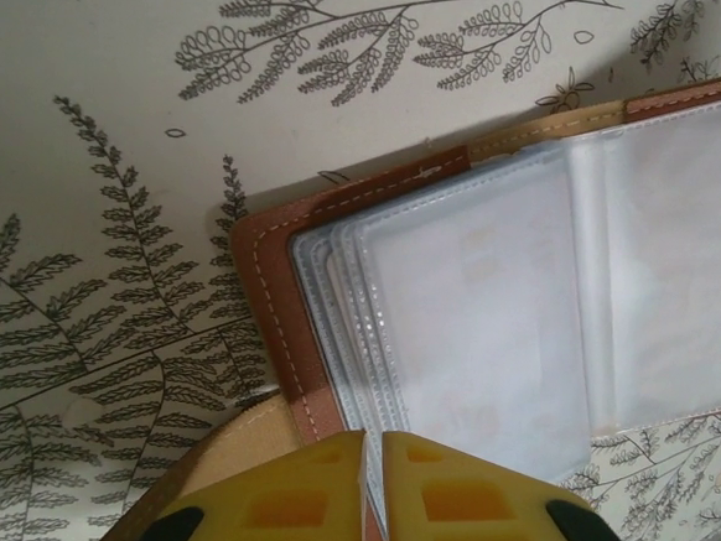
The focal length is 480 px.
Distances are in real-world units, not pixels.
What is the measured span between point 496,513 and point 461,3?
0.329 ft

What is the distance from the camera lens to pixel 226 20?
3.44 inches

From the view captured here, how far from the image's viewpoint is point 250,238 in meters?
0.095

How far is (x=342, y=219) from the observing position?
0.100 m

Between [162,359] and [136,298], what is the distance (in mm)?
14

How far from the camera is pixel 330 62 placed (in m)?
0.097

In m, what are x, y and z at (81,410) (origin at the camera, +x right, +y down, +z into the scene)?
(-0.055, 0.028, 0.094)

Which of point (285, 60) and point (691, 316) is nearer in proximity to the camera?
point (285, 60)

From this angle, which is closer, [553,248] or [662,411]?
[553,248]

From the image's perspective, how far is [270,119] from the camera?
3.74 inches

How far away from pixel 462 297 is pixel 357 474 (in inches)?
2.07

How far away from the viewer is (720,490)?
22.2 cm

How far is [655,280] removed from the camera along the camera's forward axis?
132 mm

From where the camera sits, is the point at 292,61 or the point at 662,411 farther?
the point at 662,411

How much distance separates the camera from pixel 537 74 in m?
0.118

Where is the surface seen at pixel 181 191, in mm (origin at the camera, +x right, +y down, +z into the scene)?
(-34, -15, 92)

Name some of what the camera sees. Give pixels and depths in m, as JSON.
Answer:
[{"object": "pale grey credit card", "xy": [461, 337], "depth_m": 0.115}]
